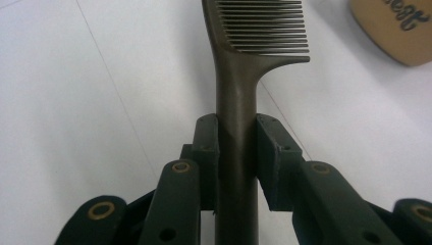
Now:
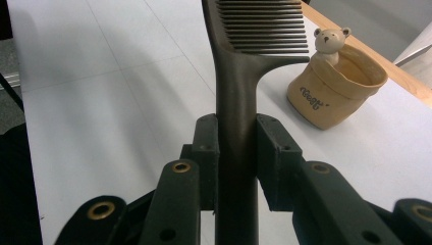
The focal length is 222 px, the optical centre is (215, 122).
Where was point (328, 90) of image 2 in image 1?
out of view
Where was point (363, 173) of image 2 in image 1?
out of view
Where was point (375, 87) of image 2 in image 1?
out of view
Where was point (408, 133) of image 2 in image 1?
out of view
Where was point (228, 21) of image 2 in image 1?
moved
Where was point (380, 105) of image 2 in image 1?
out of view
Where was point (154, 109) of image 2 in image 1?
[122, 48]
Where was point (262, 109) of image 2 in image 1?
hidden
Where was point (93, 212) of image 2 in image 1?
on the gripper
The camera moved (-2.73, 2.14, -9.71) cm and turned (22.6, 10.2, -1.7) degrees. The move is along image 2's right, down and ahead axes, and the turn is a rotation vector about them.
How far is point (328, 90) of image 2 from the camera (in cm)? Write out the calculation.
Match in image 1: out of view, so can't triangulate
Depth by eye ≈ 23.8 cm
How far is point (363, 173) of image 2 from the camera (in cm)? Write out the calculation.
Match in image 1: out of view, so can't triangulate
Depth by eye ≈ 24.8 cm
